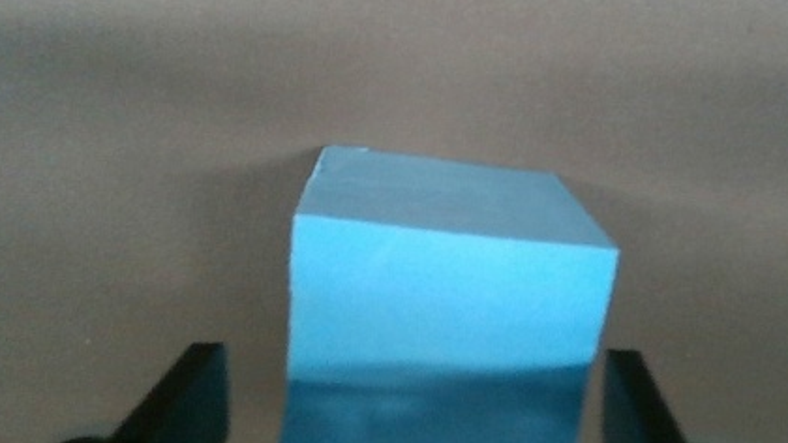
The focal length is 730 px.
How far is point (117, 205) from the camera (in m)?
0.177
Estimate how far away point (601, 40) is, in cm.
18.1
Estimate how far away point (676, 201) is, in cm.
19.1
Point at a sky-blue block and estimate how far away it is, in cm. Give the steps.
Pixel: (449, 284)
Endpoints: (291, 324), (597, 346)
Apparent span = √((597 - 291)² + (346 - 324)²) = 307 px
Real span ≈ 5.9 cm
Depth = focal length × real span / apparent span = 730 × 5.9 / 307 = 14.0 cm
